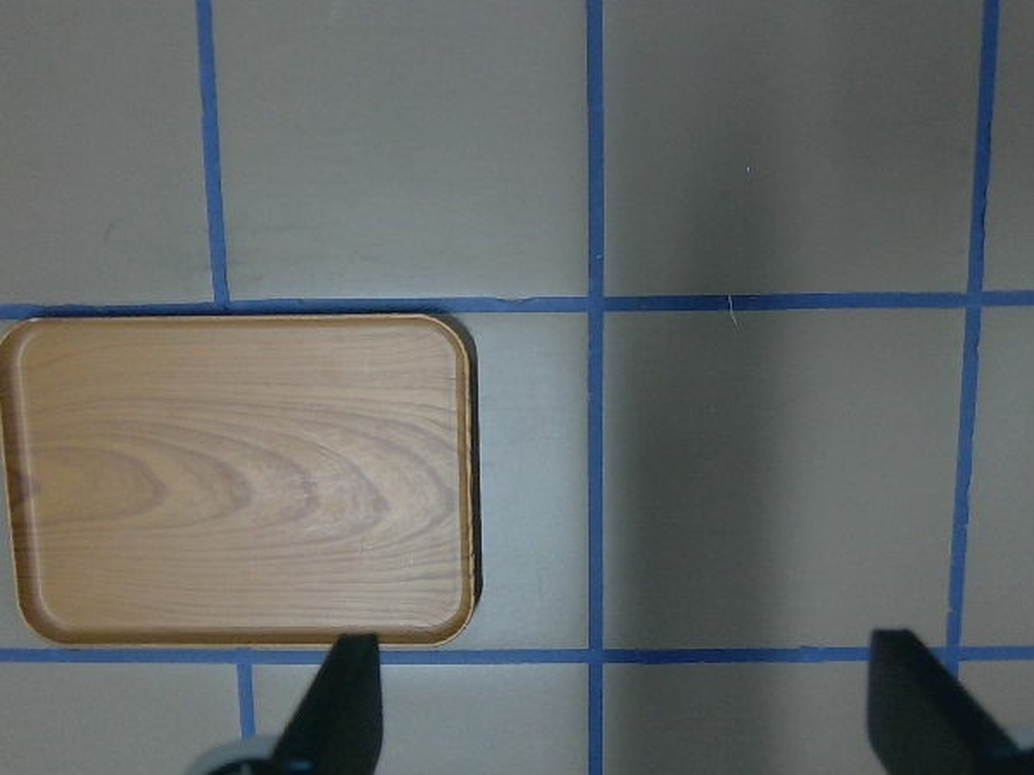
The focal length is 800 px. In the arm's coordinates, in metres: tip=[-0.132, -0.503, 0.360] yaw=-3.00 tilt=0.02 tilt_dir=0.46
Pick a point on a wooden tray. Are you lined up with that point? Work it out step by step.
Wooden tray: pixel (228, 480)
Spot straight below the gripper: (589, 387)
Error right in the picture ≈ -0.241 m
Error up in the picture ≈ -0.062 m
Picture right, in the arm's axes = (cos(yaw), sin(yaw)) = (cos(-3.00), sin(-3.00)) = (-0.990, -0.141)
Picture up, in the arm's axes = (-sin(yaw), cos(yaw)) = (0.141, -0.990)
Move = error right · picture right + error up · picture up = -0.241 · (-0.990, -0.141) + (-0.062) · (0.141, -0.990) = (0.230, 0.095) m
Goal = tip + move = (-0.132, -0.503) + (0.230, 0.095) = (0.098, -0.408) m
Distance to move = √(0.230² + 0.095²) = 0.249 m
Lined up (within 0.02 m)? 0.249 ≥ 0.02, so no
